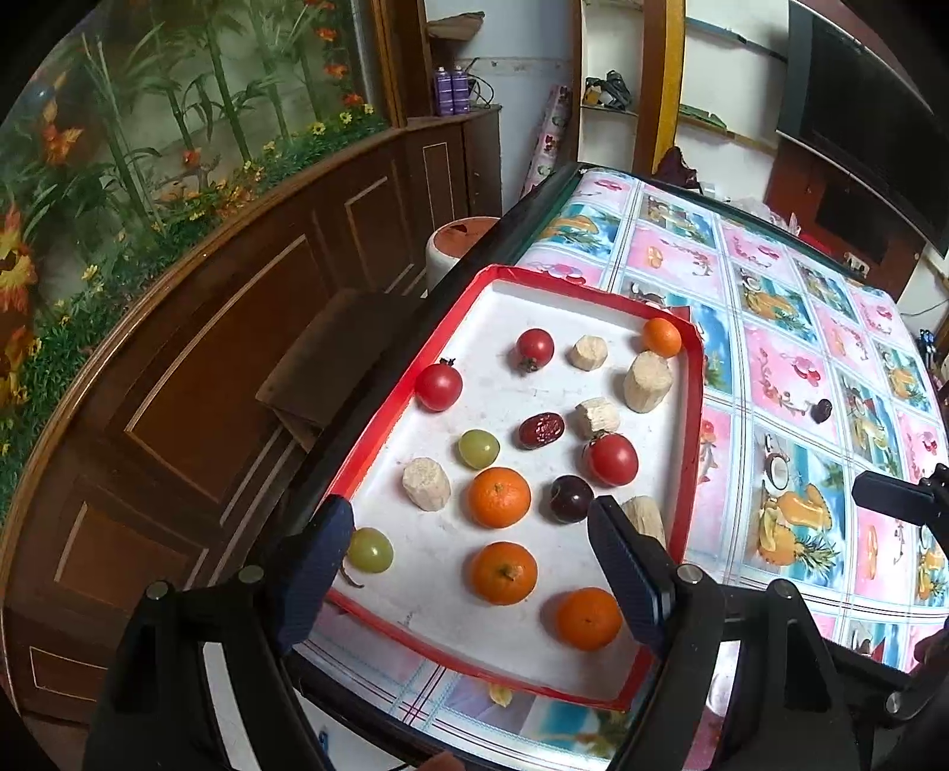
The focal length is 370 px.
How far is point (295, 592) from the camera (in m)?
0.068
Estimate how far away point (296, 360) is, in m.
0.693
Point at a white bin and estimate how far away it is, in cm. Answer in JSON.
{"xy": [457, 243], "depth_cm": 81.9}
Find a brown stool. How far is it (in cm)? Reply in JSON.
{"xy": [337, 350], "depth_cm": 70.0}
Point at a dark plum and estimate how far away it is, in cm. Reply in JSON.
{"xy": [570, 498], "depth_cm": 19.5}
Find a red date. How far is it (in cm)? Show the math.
Location: (541, 429)
Edge pixels: (517, 439), (564, 421)
Span in pixels = √((564 - 517)² + (439 - 421)²) = 50 px
Real span ≈ 3.3 cm
Distance = focal length · real span / span in pixels = 370 · 3.3 / 50 = 24.4 cm
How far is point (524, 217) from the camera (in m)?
0.441
